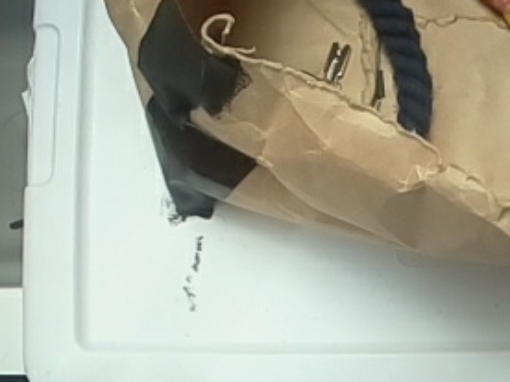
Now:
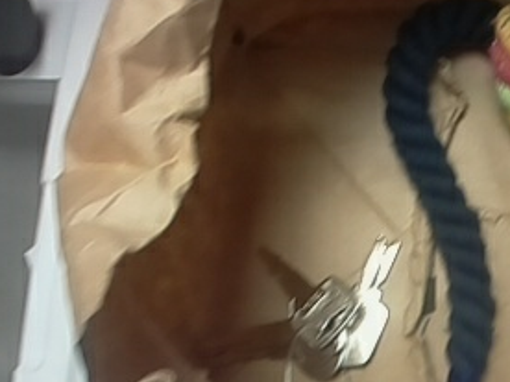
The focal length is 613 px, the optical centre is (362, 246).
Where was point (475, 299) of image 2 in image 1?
[416, 76]
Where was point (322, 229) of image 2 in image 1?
[287, 41]
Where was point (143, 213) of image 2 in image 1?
out of view
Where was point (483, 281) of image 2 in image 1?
[421, 61]
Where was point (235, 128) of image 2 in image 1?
out of view
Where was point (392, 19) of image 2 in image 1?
out of view
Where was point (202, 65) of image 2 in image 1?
out of view
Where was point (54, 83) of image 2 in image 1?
out of view
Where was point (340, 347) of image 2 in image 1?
hidden
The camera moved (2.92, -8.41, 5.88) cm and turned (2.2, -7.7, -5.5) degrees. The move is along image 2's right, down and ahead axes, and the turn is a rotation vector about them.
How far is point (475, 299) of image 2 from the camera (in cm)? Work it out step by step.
Match in image 1: (416, 76)
Lens distortion: small
With the camera's turn undone = (416, 76) rotated by (-2.2, 7.7, 5.5) degrees = (515, 108)
Disparity in y = 108 − 299 = -191 px
Pixels from centre = 108 − 246 = -138 px
Depth = (focal length × move down − pixels from centre × move ahead) / disparity = (613 × (-8.41) − (-138) × 5.88) / (-191) = (-5155.33 − (-811.44)) / (-191) = -4343.89 / (-191) = 22.7 cm
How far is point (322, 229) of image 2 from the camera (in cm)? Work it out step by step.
Match in image 1: (287, 41)
Lens distortion: small
With the camera's turn undone = (287, 41) rotated by (-2.2, 7.7, 5.5) degrees = (389, 66)
Disparity in y = 66 − 229 = -163 px
Pixels from centre = 66 − 246 = -180 px
Depth = (focal length × move down − pixels from centre × move ahead) / disparity = (613 × (-8.41) − (-180) × 5.88) / (-163) = (-5155.33 − (-1058.4)) / (-163) = -4096.93 / (-163) = 25.1 cm
